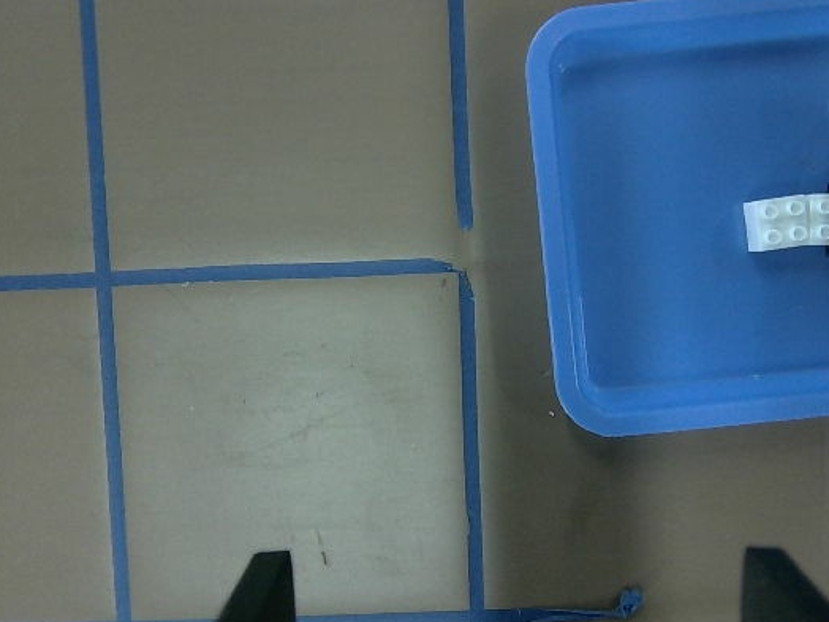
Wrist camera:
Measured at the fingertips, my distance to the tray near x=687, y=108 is 15.3 in.
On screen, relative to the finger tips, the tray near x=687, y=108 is higher.
